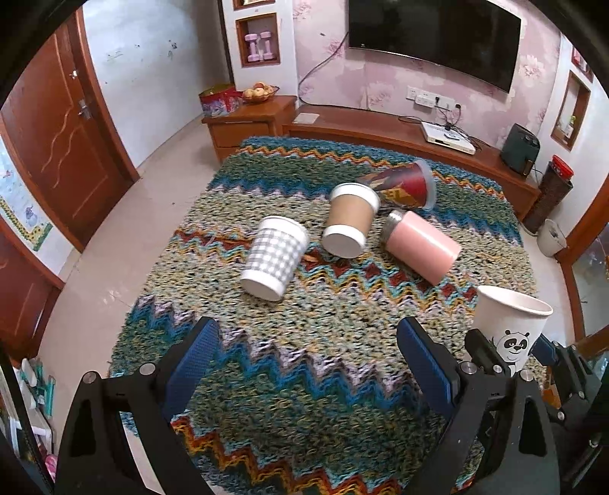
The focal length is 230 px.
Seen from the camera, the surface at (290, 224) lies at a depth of 27.7 centimeters.
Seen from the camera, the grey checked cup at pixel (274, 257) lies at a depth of 25.7 centimeters.
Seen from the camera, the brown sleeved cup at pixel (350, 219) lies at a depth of 28.0 centimeters.
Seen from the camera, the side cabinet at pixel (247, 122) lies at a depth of 112.6 centimeters.
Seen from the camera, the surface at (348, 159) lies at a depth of 46.1 centimeters.
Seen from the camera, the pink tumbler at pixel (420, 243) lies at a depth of 26.2 centimeters.
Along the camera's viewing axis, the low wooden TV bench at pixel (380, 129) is 116.5 centimeters out.
